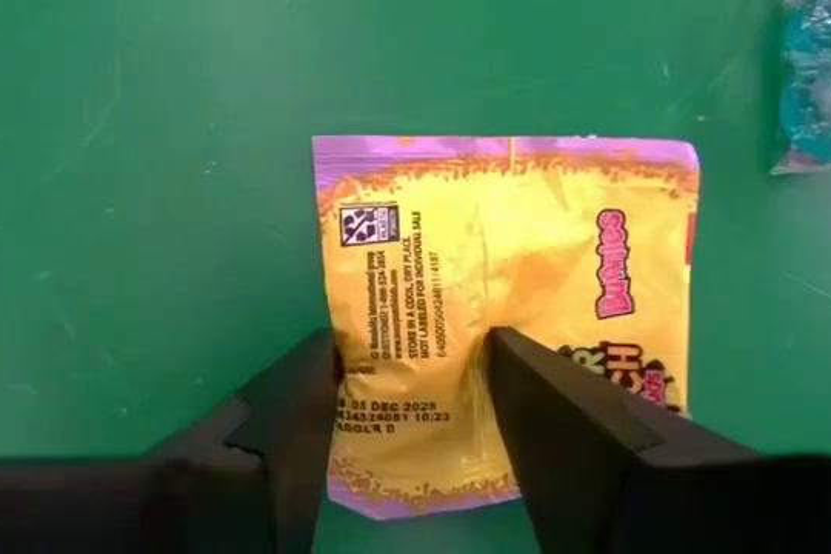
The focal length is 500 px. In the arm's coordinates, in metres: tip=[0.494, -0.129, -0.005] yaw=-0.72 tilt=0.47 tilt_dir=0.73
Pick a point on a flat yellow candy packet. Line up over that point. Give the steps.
Flat yellow candy packet: at (499, 293)
Where the gripper would land: (407, 357)
Error right in the image ≈ 0.018 m
Error up in the image ≈ 0.014 m
Image right, in the arm's axes = (cos(yaw), sin(yaw)) = (cos(-0.72), sin(-0.72)) = (0.752, -0.659)
Image up, in the arm's axes = (-sin(yaw), cos(yaw)) = (0.659, 0.752)
Move = error right * image right + error up * image up = 0.018 * (0.752, -0.659) + 0.014 * (0.659, 0.752) = (0.023, -0.001) m
New position = tip + move = (0.494, -0.129) + (0.023, -0.001) = (0.517, -0.130) m
Length of the move = sqrt(0.023^2 + (-0.001)^2) = 0.023 m
Lined up to begin with (within 0.02 m)? 0.023 >= 0.02, so no
